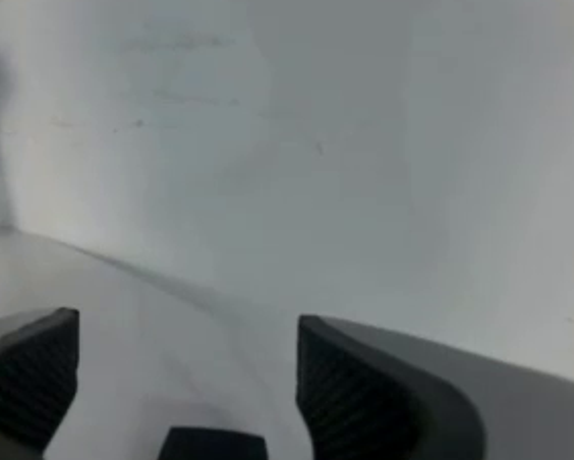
Q1. At what distance from the camera does point (338, 1) appear? Reply in plain English.
A1. Somewhere near 230 mm.

Q2. How much distance separates the camera from point (141, 37)? Reply in plain English.
A2. Estimated at 244 mm.

Q3. For this photo, is point (456, 208) or point (288, 62) closer to the camera? Reply in plain English.
A3. The nearer one is point (288, 62).

